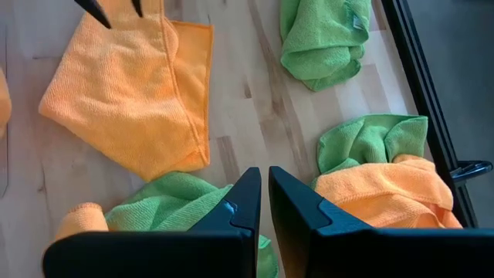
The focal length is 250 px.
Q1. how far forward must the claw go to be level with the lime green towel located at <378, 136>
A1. 25.4 centimetres

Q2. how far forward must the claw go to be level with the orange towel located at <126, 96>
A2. 19.5 centimetres

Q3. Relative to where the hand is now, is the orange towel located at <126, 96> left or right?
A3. Left

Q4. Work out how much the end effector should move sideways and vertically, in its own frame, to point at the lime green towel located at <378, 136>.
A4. Right: 18.7 centimetres; down: 7.3 centimetres

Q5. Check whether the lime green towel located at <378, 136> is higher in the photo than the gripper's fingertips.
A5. Yes

